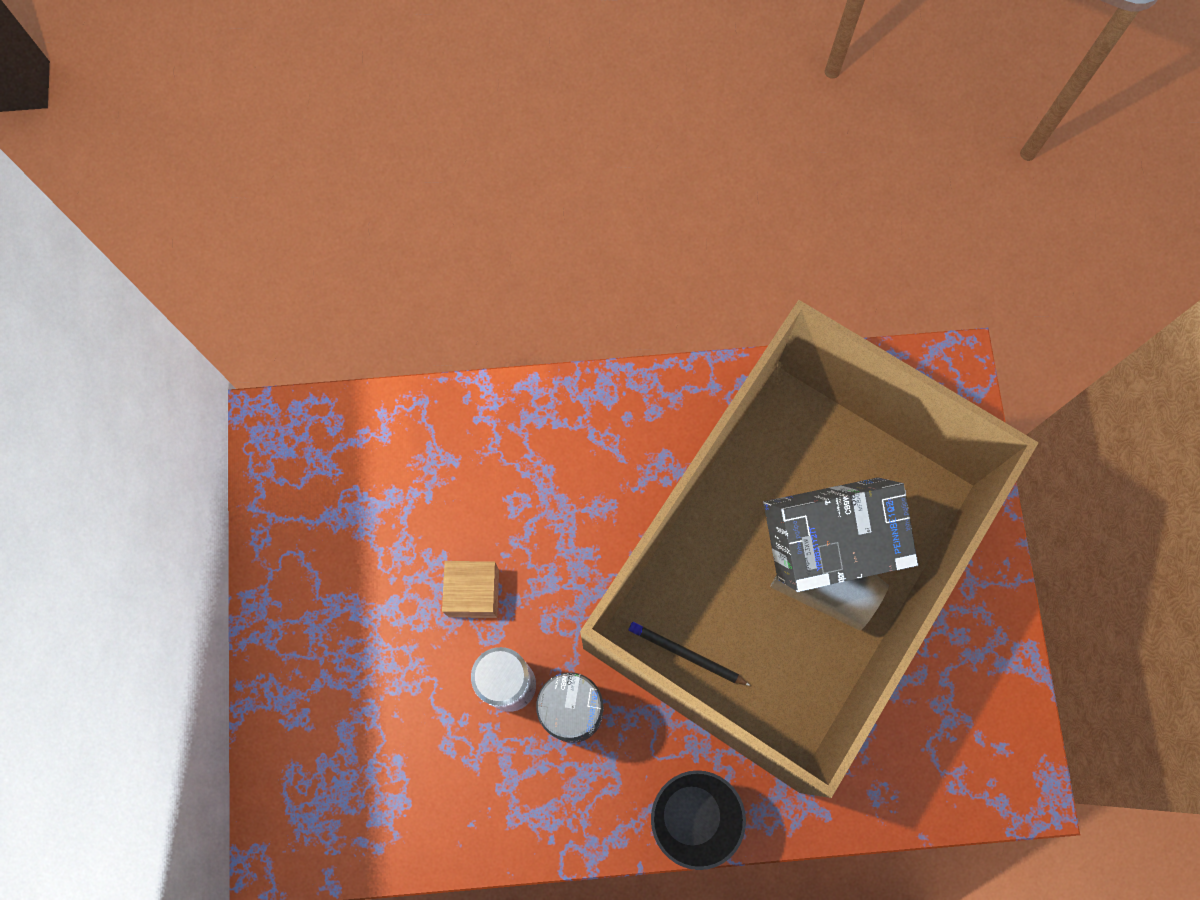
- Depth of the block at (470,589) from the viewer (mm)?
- 1179 mm.
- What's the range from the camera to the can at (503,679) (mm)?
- 1075 mm.
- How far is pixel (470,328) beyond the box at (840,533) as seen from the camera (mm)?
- 930 mm.
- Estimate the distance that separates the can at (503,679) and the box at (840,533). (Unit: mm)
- 339 mm.
